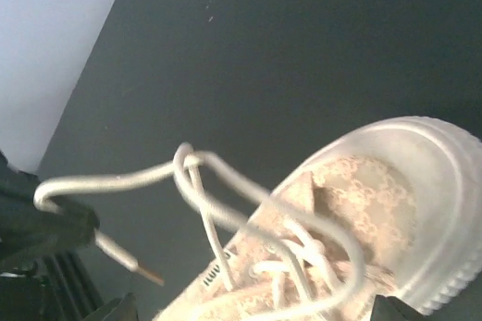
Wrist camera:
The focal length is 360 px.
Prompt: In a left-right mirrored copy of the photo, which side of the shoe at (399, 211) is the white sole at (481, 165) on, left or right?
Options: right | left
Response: left

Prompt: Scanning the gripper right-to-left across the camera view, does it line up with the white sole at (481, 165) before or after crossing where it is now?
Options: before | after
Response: before

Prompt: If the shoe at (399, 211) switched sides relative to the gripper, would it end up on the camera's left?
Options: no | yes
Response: yes

